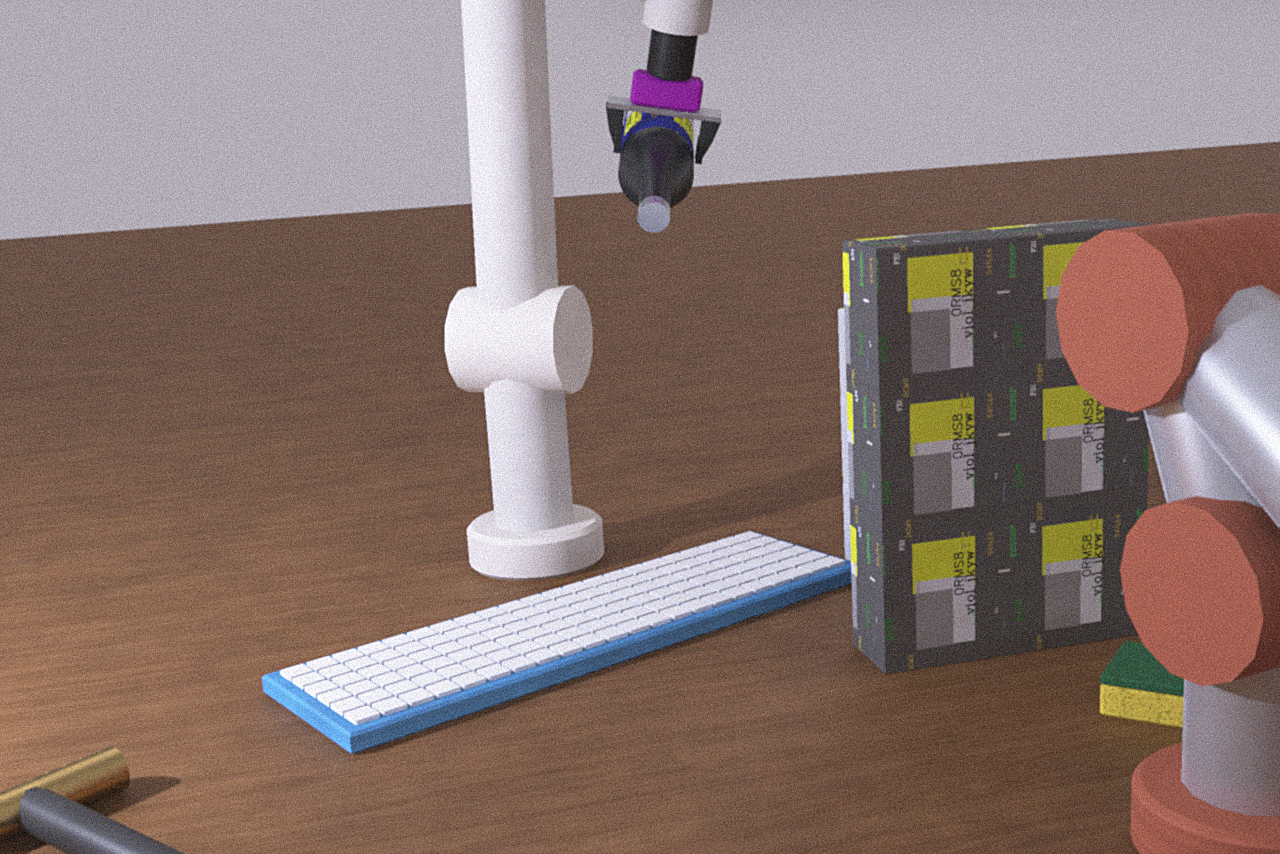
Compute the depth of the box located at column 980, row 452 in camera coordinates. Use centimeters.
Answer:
94.4
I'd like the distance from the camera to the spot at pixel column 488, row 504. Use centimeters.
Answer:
141.3
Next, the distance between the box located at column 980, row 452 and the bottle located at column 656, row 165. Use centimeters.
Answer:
59.6
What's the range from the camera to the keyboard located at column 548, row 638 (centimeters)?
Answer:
101.3
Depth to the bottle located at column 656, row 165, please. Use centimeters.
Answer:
143.6
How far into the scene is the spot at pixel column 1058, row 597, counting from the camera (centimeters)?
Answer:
98.0
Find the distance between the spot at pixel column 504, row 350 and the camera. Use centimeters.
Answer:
115.4
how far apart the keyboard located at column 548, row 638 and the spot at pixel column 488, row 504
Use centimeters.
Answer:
41.5
